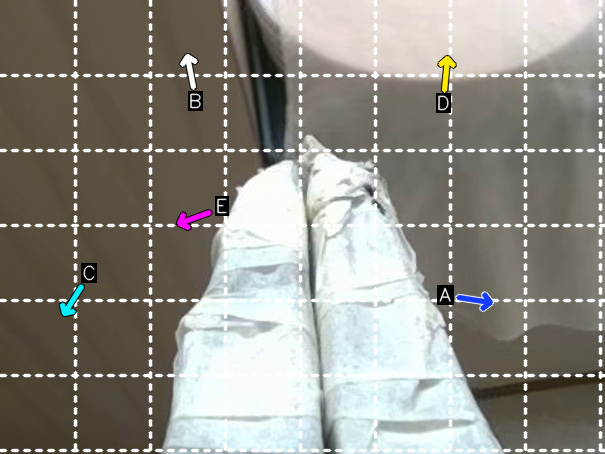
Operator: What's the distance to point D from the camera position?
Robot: approx. 48.3 cm
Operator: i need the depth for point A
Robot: approx. 63.2 cm
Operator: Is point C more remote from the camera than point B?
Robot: yes
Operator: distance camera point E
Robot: approx. 50.1 cm
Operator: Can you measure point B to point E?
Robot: approx. 14.1 cm
